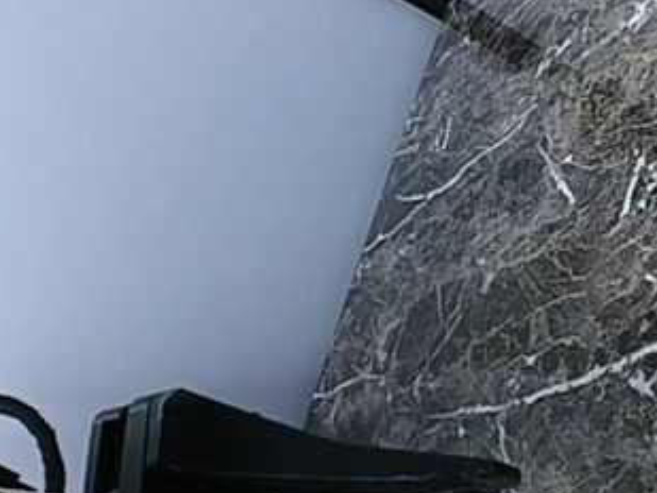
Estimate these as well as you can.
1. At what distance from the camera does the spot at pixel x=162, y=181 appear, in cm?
77.3 cm
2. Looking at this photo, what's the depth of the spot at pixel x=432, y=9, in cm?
92.3 cm
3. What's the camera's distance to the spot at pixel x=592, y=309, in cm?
36.6 cm
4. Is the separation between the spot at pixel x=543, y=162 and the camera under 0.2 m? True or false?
false
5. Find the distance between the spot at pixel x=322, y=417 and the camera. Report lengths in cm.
68.0 cm
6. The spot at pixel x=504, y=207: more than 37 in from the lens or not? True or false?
false
